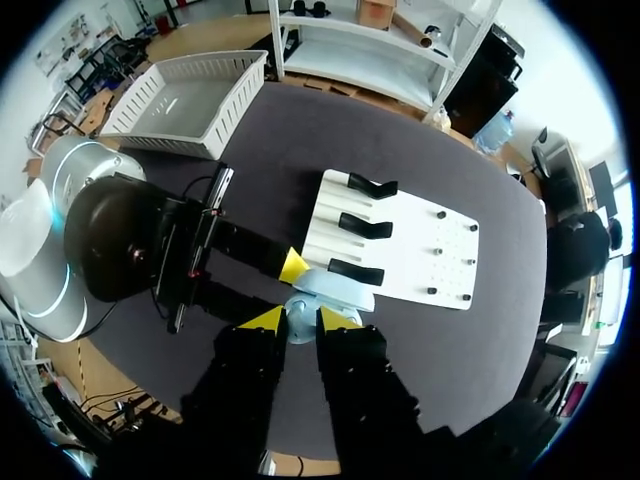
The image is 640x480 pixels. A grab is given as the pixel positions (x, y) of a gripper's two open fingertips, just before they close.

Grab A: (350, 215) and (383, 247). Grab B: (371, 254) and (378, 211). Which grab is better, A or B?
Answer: B

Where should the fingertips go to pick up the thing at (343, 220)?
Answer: [[358, 244], [364, 215]]

